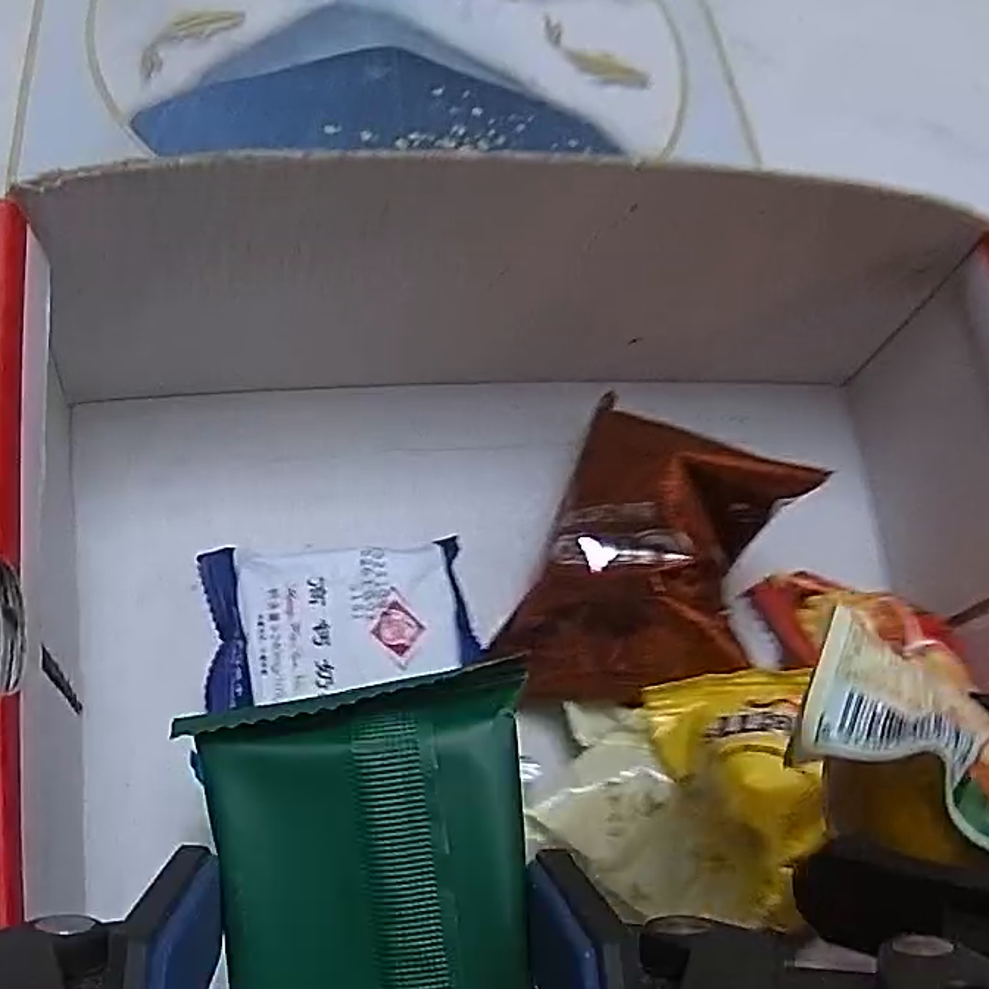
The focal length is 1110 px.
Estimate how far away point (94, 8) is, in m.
0.388
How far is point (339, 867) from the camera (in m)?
0.147
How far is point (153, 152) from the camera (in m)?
0.369
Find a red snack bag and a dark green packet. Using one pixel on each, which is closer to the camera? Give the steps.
Red snack bag: at (624, 608), depth ~ 28.4 cm
Dark green packet: at (364, 814), depth ~ 14.7 cm
Depths: 14.7 < 28.4
Closer: dark green packet
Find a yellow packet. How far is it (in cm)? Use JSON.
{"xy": [944, 782], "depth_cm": 14.9}
